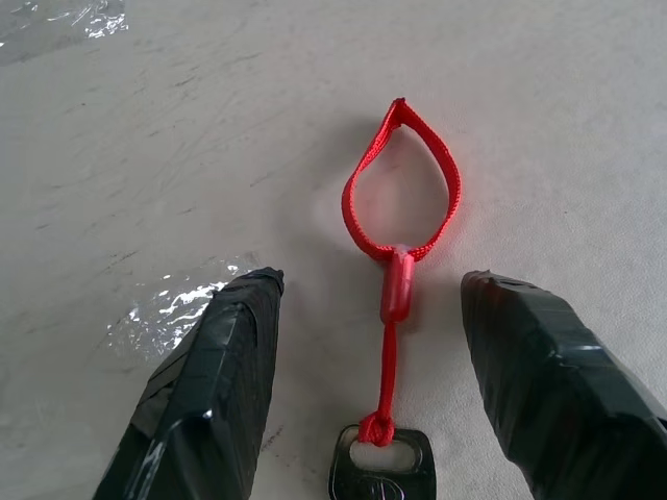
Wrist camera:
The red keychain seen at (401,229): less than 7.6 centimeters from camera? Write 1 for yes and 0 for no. 0
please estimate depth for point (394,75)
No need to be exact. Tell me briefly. Roughly 13 centimeters.
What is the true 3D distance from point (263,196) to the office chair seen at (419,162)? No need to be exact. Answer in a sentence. This photo doesn't show any office chair.
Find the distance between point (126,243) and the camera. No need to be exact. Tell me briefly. 12 centimeters from the camera.
